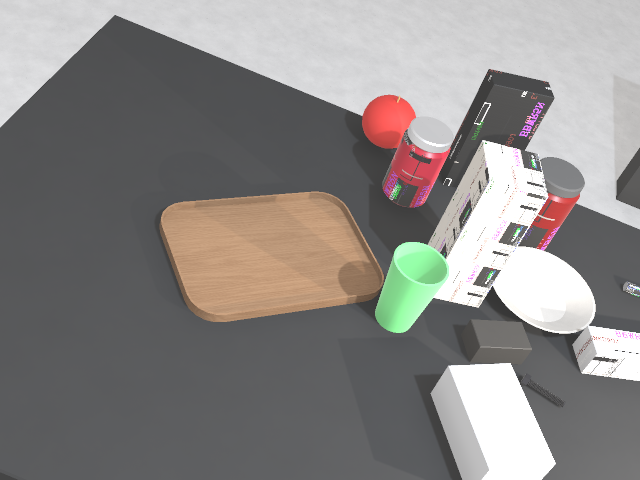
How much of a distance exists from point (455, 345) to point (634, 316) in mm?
285

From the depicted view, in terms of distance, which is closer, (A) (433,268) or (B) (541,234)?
(A) (433,268)

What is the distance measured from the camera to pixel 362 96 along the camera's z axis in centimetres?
269.9

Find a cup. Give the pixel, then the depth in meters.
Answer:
(407,292), 0.937 meters

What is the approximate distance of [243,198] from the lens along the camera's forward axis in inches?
41.85

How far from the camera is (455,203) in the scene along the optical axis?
1016 mm

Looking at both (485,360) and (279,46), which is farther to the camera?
(279,46)

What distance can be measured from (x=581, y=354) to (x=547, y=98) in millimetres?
331

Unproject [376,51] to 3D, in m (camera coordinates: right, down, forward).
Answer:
(0.192, -0.640, 2.909)

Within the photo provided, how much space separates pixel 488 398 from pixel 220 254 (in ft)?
1.131

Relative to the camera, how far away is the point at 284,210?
3.552 ft

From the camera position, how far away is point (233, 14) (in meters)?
2.824

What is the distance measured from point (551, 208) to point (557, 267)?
0.089m

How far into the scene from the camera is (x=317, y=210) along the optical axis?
1100mm

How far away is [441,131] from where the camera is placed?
1.101 metres

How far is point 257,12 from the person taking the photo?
2.873m

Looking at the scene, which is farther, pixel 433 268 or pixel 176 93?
pixel 176 93

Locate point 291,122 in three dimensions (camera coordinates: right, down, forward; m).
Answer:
(-0.041, -0.167, 1.218)
